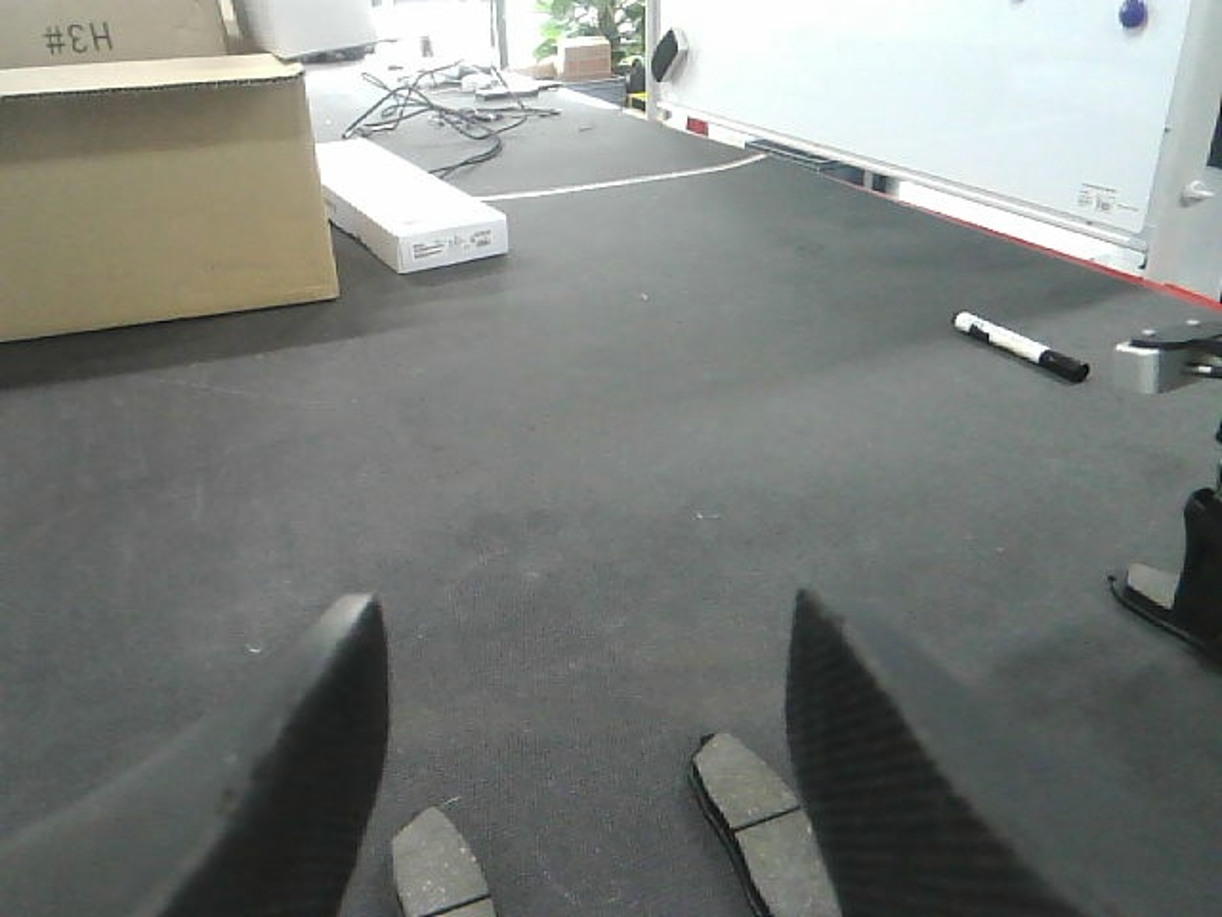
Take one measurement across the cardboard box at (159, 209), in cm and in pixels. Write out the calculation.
Actual span ~ 24.9 cm
Edges: (146, 61), (169, 318)
Span in the image = sqrt((169 - 146)**2 + (318 - 61)**2) = 258 px
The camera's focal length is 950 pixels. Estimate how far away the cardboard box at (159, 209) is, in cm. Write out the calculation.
Depth = focal length * actual span / span in the image = 950 * 24.9 / 258 = 91.7 cm
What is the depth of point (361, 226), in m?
1.162
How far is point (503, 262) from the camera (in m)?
1.102
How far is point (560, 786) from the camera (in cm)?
42.6
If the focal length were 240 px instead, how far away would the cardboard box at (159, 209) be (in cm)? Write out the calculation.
Depth = focal length * actual span / span in the image = 240 * 24.9 / 258 = 23.2 cm
